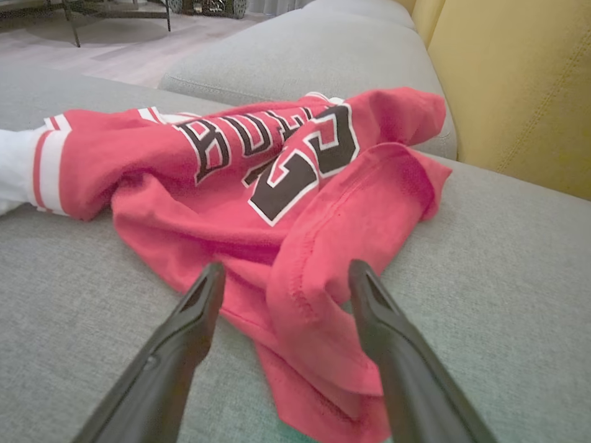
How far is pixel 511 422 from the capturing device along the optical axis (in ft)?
0.429

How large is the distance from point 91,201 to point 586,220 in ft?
1.354

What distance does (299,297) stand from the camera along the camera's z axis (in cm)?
10.7

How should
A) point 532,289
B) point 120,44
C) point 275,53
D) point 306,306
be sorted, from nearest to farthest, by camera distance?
point 306,306 → point 532,289 → point 275,53 → point 120,44

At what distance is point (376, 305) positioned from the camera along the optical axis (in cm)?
8.8

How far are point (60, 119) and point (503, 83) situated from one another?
1.896 ft

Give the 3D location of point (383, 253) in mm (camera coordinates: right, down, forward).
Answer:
(50, 19, 177)

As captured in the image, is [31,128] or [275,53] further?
[275,53]

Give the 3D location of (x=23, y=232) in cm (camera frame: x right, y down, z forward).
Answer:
(-16.0, 0.6, 16.9)

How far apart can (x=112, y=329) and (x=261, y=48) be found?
2.106ft

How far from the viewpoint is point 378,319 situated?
0.083 metres

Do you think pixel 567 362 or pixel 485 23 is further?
pixel 485 23

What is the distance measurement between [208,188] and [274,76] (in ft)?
1.360

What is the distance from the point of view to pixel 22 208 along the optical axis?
182mm

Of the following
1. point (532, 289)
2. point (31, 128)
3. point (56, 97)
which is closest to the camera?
point (532, 289)

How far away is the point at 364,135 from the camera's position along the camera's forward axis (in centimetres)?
21.4

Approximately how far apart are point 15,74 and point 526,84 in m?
0.666

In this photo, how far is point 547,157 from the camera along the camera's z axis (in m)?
0.423

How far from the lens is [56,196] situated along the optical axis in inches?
6.51

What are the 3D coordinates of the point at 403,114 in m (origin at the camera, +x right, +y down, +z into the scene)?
(0.079, -0.078, 0.234)

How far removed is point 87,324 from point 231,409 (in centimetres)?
8.0

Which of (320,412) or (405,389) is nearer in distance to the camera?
(405,389)

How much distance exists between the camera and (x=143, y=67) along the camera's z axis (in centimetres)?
155.9
